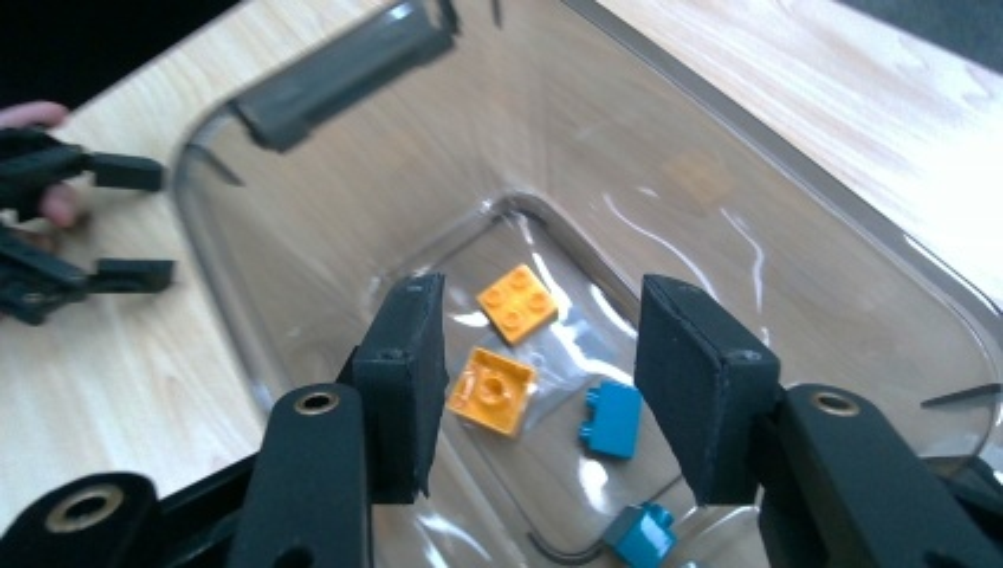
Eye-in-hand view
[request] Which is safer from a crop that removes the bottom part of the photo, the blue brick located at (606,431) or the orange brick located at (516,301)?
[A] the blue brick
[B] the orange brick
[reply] B
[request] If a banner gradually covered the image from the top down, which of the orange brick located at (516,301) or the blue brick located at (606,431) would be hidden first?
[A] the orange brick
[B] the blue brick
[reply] A
